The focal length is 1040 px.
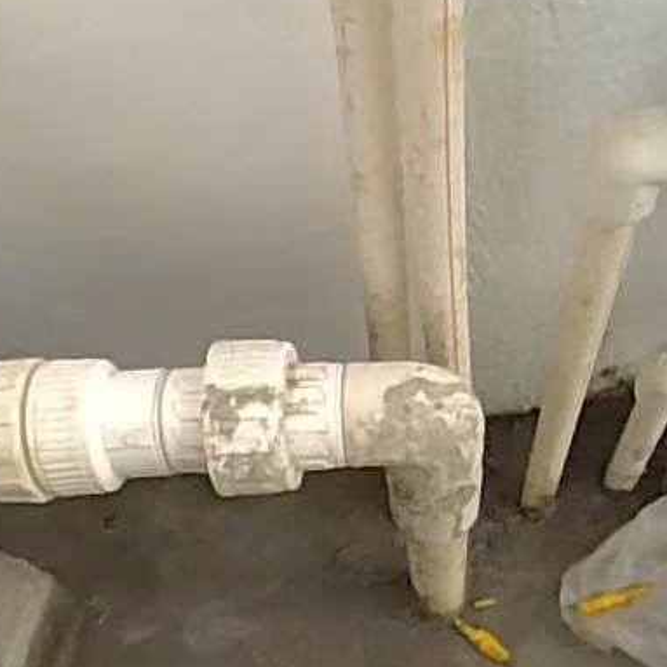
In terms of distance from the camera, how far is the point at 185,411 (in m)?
0.406

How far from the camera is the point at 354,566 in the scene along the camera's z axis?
2.261 feet

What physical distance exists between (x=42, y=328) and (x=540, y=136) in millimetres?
270

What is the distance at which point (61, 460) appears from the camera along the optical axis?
1.336ft

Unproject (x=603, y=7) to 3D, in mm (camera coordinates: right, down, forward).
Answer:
(105, -126, 406)

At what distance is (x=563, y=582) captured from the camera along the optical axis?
66.6cm

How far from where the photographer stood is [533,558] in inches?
26.73

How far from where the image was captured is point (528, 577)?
67.7 cm

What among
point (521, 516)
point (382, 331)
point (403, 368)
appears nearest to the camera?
point (403, 368)

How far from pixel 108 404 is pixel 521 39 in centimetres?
21.6

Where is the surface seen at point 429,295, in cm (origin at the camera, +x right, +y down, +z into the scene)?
(4.0, -1.6, 43.1)

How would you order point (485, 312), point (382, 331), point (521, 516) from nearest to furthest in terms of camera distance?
point (382, 331) < point (485, 312) < point (521, 516)

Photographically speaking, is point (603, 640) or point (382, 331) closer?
point (382, 331)

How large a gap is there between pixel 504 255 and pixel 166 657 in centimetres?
34.2

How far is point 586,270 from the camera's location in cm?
43.2

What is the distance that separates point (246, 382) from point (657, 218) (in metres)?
0.267

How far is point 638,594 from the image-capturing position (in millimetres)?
646

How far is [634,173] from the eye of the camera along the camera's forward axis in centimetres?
36.8

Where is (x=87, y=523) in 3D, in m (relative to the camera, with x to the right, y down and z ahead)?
(-0.165, 0.129, 0.720)

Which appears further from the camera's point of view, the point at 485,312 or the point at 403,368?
the point at 485,312

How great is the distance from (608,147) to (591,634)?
372 mm

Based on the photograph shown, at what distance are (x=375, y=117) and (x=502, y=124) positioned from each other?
0.389 feet

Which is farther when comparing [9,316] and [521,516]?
[521,516]
